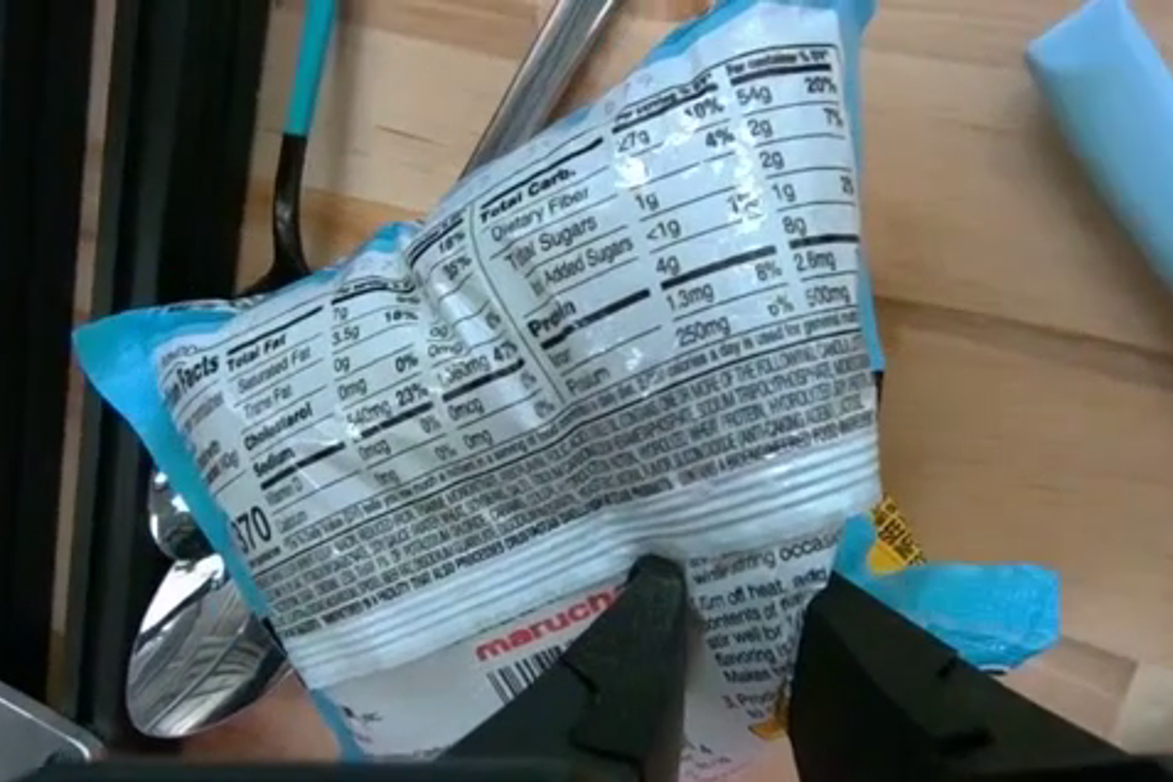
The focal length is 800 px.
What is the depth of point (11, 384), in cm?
20.4
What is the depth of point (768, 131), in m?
0.091
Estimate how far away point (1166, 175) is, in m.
0.115
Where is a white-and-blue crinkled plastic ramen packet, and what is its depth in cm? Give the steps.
Location: (554, 394)
Edges: (471, 175), (759, 746)
Apparent span = √((759 − 471)² + (746 − 175)²) = 640 px
True span ≈ 8.6 cm
Depth = focal length × true span ÷ apparent span = 800 × 8.6 ÷ 640 = 10.8 cm
